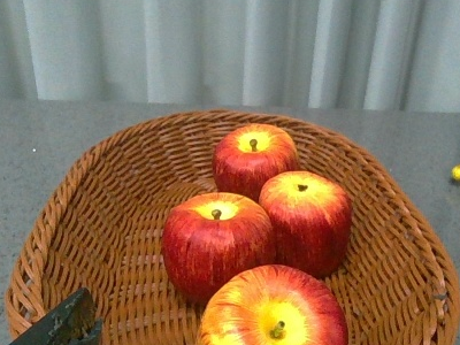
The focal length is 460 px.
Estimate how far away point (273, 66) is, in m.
0.67
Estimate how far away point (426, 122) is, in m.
0.64
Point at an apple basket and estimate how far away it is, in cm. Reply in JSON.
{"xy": [93, 240], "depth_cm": 31.9}
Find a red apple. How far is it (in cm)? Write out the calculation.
Pixel: (254, 152)
Edge pixels: (217, 186), (286, 133)
Size in pixels = √((286 − 217)² + (186 − 133)²) = 87 px
Actual size ≈ 7.1 cm
Distance = focal length × actual size ÷ size in pixels = 460 × 7.1 ÷ 87 = 37.5 cm
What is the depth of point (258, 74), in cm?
66.7
